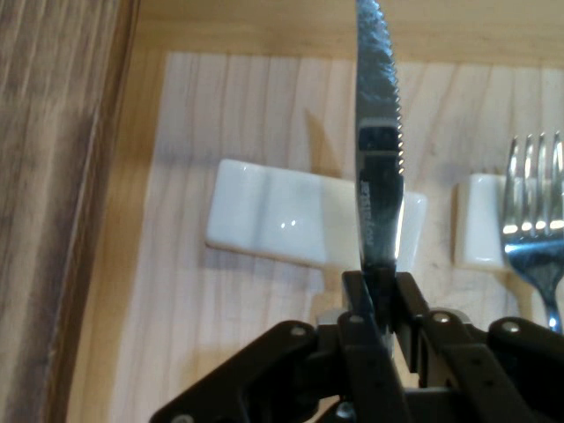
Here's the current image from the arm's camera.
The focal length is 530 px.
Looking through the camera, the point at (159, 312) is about 27.7 cm away.
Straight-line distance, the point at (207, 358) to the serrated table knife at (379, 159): 15.5 cm.
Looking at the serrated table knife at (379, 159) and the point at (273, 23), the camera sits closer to the serrated table knife at (379, 159).
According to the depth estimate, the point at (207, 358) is 27.0 cm from the camera.
